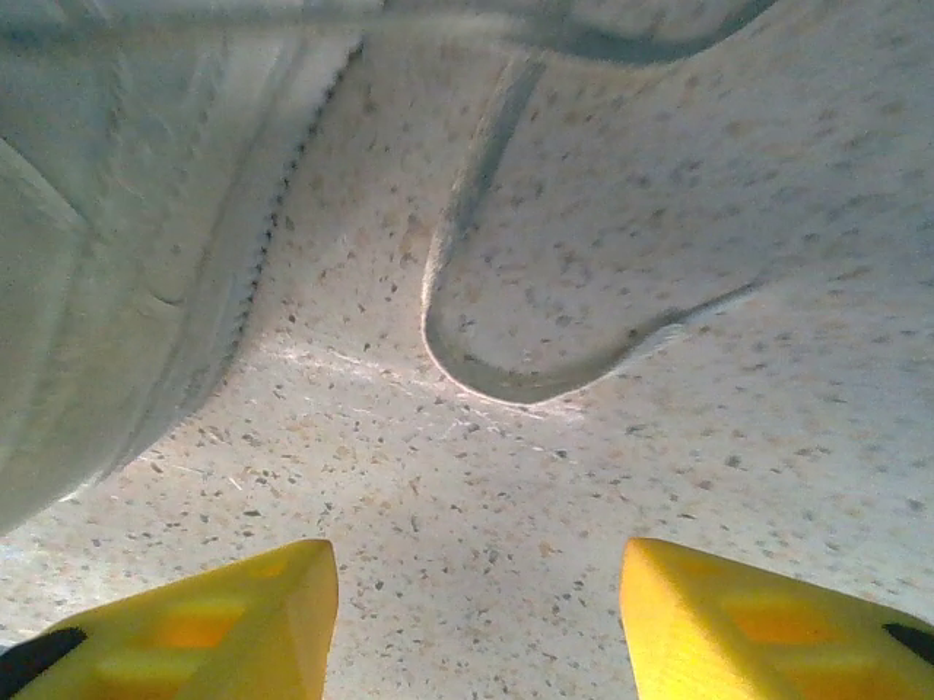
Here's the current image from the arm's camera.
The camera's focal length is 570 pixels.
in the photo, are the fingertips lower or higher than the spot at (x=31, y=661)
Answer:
higher
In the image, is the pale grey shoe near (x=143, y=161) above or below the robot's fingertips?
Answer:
above
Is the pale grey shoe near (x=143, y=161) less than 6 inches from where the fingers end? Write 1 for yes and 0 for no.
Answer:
1
